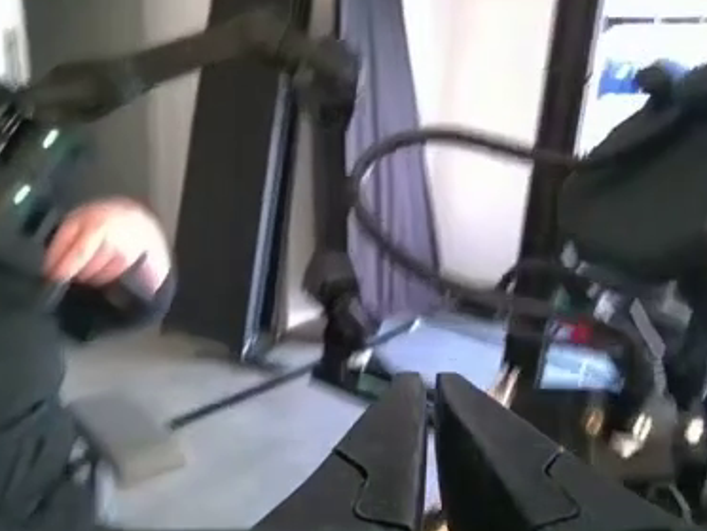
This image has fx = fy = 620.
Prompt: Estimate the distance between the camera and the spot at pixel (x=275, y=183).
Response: 2.74 metres.

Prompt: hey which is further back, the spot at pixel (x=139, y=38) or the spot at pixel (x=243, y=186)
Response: The spot at pixel (x=139, y=38).

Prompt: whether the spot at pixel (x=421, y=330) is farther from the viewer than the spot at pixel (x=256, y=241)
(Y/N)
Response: Y.

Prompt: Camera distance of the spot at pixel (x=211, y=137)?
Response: 2.84 metres.

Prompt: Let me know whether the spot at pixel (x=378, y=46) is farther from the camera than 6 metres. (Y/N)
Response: N.

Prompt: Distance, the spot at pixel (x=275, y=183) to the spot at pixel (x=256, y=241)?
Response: 0.28 metres.

